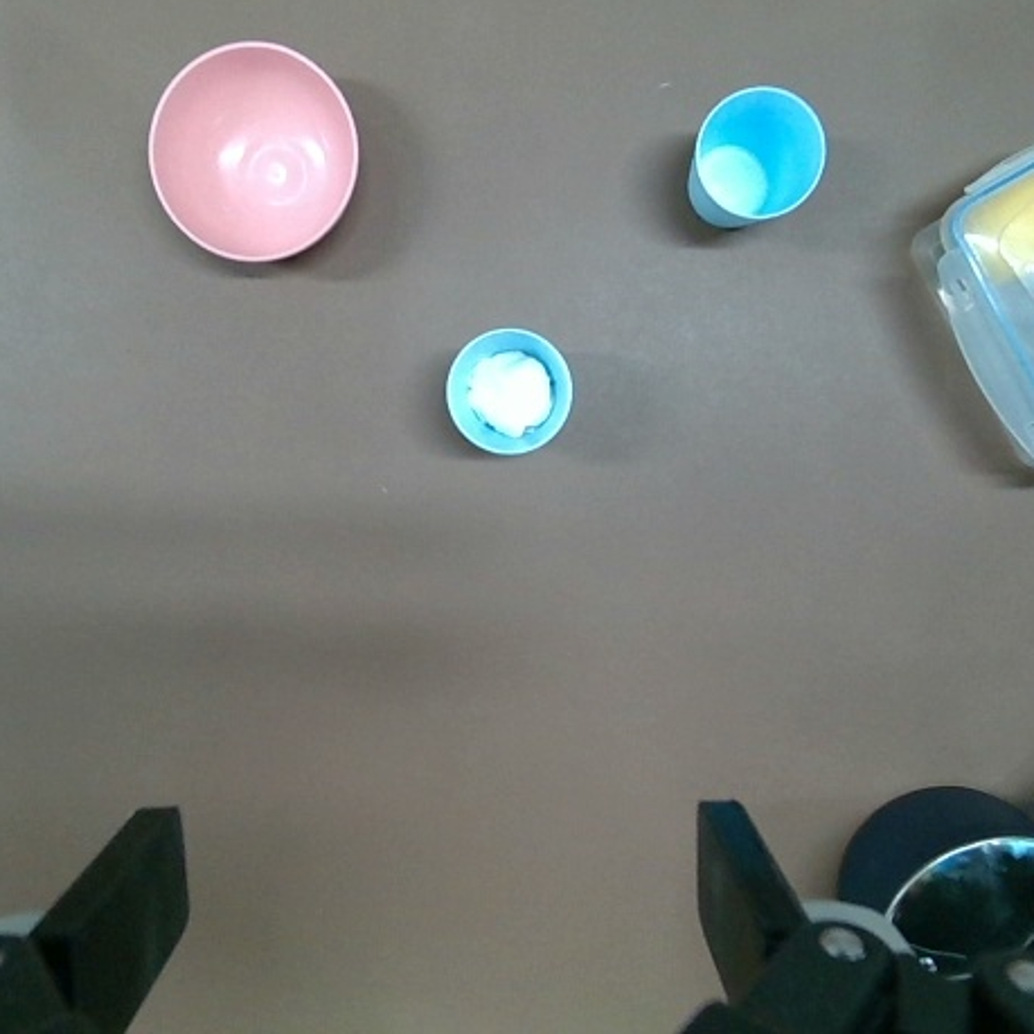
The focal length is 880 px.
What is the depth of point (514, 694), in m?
0.63
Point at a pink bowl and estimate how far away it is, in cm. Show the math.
Location: (253, 127)
Endpoints: (253, 41), (253, 260)
Span in the image = 260 - 41 = 219 px
Real span ≈ 13.5 cm
Distance from the camera = focal length · real span / span in the image = 880 · 13.5 / 219 = 54.2 cm
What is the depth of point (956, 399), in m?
0.60
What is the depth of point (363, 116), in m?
0.59
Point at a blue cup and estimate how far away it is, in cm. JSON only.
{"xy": [758, 161], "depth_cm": 57.7}
